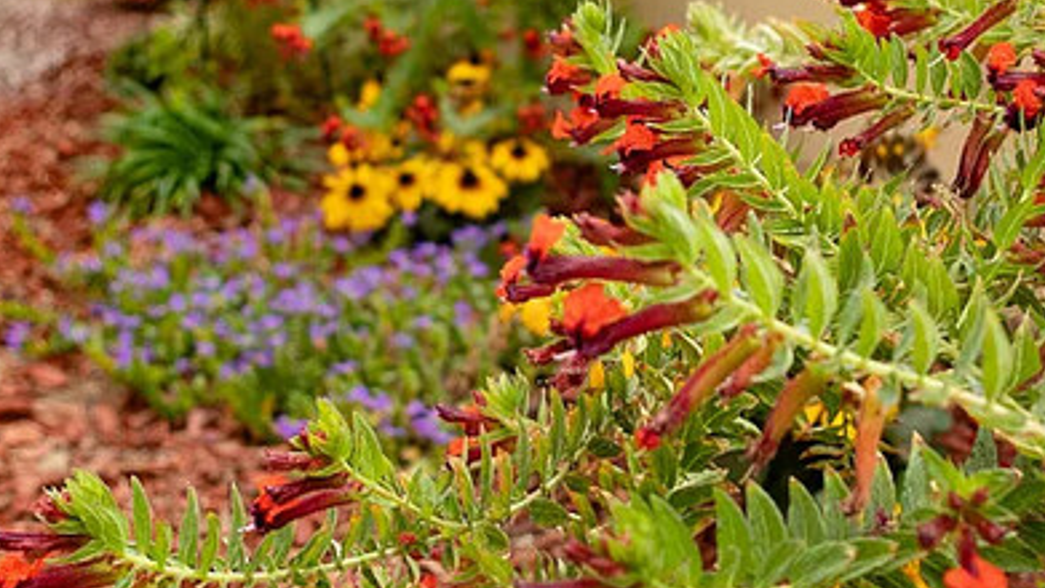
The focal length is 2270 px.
Q: Compute the depth of the low ground cover plant at (284, 319) in camera coordinates. Use meters.
A: 2.66 meters.
